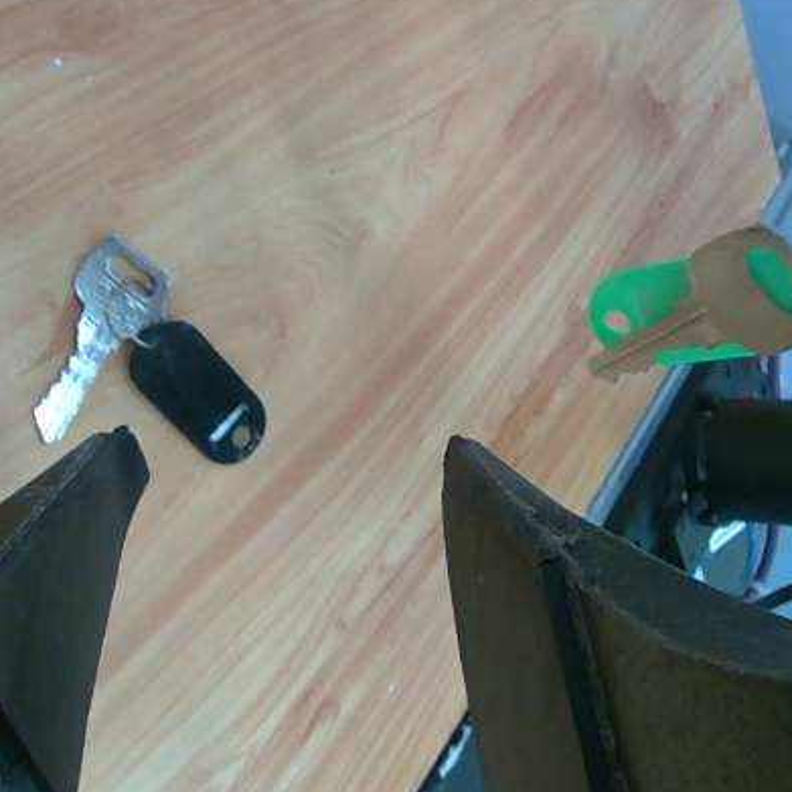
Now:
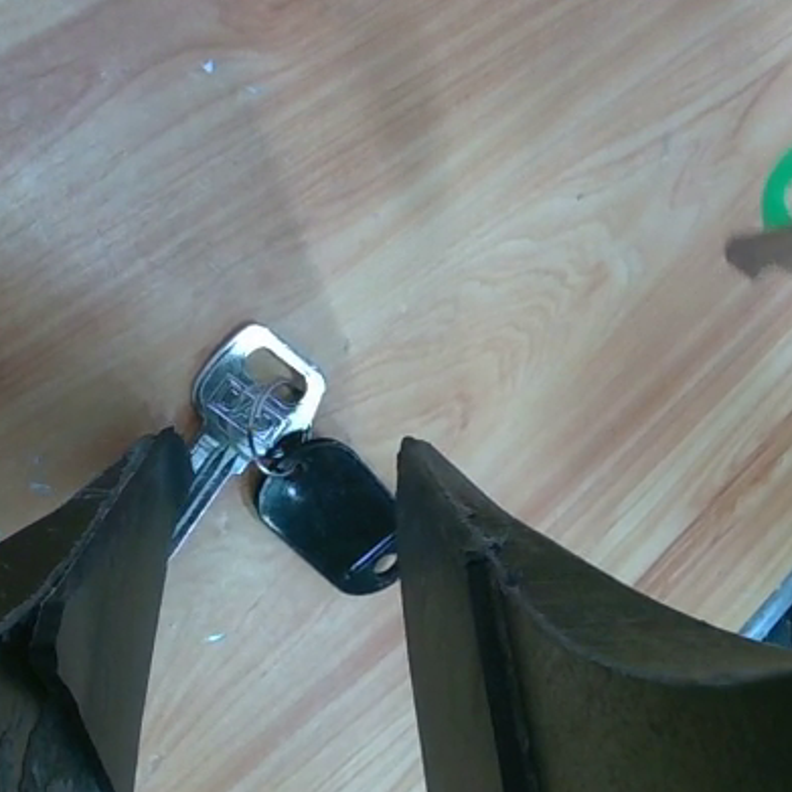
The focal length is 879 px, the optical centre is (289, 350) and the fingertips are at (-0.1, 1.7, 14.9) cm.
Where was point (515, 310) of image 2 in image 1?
[304, 251]
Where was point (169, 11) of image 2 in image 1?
[28, 25]
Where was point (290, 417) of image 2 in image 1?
[149, 309]
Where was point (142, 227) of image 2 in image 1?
[26, 163]
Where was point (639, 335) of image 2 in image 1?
[405, 280]
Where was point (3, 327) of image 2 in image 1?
out of view
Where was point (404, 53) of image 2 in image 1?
[187, 63]
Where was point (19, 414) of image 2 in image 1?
out of view
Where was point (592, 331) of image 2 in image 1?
[367, 273]
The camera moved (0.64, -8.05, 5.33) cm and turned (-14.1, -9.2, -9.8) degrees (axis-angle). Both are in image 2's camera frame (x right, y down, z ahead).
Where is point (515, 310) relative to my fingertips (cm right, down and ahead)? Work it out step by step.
Match in image 1: (304, 251)
Lens distortion: small
Without the rotation = (304, 251) rotated by (14.1, 9.2, 9.8) degrees = (490, 35)
Parallax in y = 35 - 310 = -275 px
Pixels from centre = 35 - 350 = -315 px
Depth = (focal length * move down - pixels from centre * move ahead) / parallax = (879 * (-8.05) - (-315) * 5.33) / (-275) = (-7075.95 - (-1678.95)) / (-275) = -5397 / (-275) = 19.6 cm
Right of the camera = (x - centre x) * depth / focal length = (515 - 289) * 19.6 / 879 = 5.0 cm
Down from the camera = (y - centre y) * depth / focal length = (310 - 350) * 19.6 / 879 = -0.9 cm
Offset = (right, down, depth) - fingertips = (5.0, -0.9, 19.6) - (-0.1, 1.7, 14.9) = (5.1, -2.6, 4.7) cm
Between the fingers? no
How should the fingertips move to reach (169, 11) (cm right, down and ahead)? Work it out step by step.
Match in image 1: (28, 25)
Lens distortion: small
Without the rotation = (28, 25) rotated by (14.1, 9.2, 9.8) degrees = (235, -269)
Parallax in y = -269 - 11 = -280 px
Pixels from centre = -269 - 350 = -619 px
Depth = (focal length * move down - pixels from centre * move ahead) / parallax = (879 * (-8.05) - (-619) * 5.33) / (-280) = (-7075.95 - (-3299.27)) / (-280) = -3776.68 / (-280) = 13.5 cm
Right of the camera = (x - centre x) * depth / focal length = (169 - 289) * 13.5 / 879 = -1.8 cm
Down from the camera = (y - centre y) * depth / focal length = (11 - 350) * 13.5 / 879 = -5.2 cm
Offset = (right, down, depth) - fingertips = (-1.8, -5.2, 13.5) - (-0.1, 1.7, 14.9) = (-1.7, -6.9, -1.4) cm
Between the fingers? no
